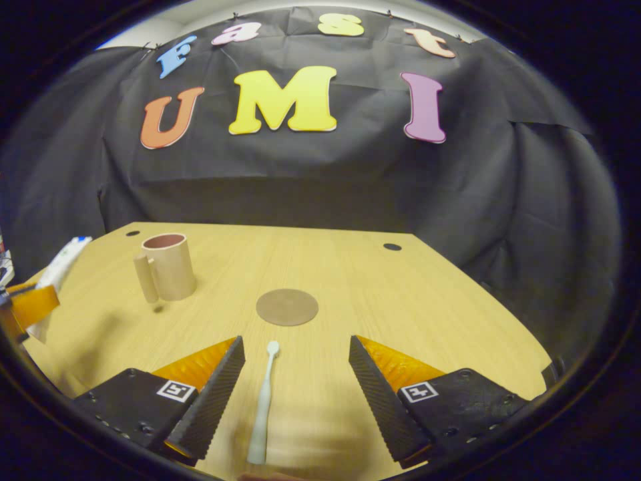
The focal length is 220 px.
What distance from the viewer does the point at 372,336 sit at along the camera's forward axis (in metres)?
0.269

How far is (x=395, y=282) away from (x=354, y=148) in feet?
1.661

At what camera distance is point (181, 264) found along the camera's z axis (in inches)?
11.36

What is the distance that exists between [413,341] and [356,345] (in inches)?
7.16

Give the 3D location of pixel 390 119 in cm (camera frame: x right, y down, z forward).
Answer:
(25.3, -47.5, 61.2)

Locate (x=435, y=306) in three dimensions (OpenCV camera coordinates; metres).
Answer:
(0.215, 0.135, 0.340)

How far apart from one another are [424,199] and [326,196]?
363 mm

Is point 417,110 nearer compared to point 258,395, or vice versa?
point 258,395

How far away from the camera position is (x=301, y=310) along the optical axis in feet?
1.036

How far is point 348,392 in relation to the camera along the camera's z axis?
174mm

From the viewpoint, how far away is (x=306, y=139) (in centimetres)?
65.4

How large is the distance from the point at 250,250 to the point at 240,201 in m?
0.280

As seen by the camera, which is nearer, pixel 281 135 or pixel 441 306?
pixel 441 306

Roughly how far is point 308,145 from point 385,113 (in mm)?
309

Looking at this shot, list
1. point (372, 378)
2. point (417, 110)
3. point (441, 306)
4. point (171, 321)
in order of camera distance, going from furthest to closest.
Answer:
point (417, 110) > point (441, 306) > point (171, 321) > point (372, 378)

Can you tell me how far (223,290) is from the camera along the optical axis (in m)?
0.346

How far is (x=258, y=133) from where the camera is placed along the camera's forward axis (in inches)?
25.41

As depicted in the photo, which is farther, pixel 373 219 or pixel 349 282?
pixel 373 219

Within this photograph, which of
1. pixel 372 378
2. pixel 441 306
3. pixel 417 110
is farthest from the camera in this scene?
pixel 417 110

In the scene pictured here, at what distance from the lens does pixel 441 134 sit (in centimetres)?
62.9

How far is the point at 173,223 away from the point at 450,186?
1111mm

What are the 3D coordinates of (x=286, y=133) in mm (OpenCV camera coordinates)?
(-106, -415, 646)

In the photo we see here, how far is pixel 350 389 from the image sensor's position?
178mm
